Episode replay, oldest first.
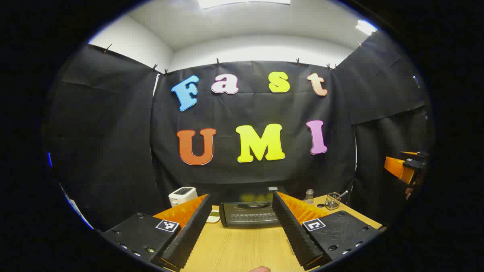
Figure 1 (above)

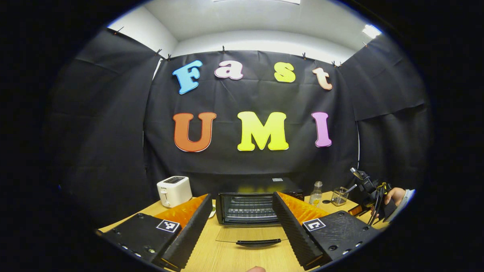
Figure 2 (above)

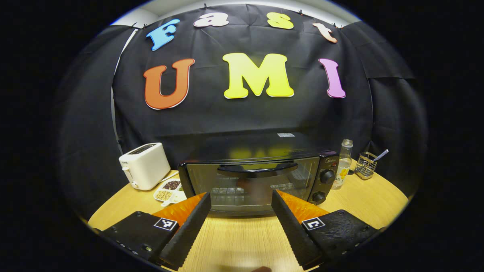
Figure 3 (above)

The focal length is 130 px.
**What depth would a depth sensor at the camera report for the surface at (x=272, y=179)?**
225 mm.

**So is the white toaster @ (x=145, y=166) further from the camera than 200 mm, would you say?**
Yes.

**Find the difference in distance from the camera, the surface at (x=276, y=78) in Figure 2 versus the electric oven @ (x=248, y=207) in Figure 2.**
382 mm.

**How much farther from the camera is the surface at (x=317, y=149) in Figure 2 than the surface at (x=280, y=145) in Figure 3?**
498 mm.

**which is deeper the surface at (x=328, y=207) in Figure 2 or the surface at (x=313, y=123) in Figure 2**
The surface at (x=313, y=123) in Figure 2.

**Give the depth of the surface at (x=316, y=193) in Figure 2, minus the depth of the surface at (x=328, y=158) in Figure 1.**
-373 mm.

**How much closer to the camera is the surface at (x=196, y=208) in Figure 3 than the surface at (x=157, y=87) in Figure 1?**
797 mm.

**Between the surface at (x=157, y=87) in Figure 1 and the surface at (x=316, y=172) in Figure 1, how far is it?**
1553 mm.

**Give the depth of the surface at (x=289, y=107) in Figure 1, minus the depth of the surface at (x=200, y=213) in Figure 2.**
854 mm.

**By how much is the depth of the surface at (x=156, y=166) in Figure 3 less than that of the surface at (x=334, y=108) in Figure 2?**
388 mm.

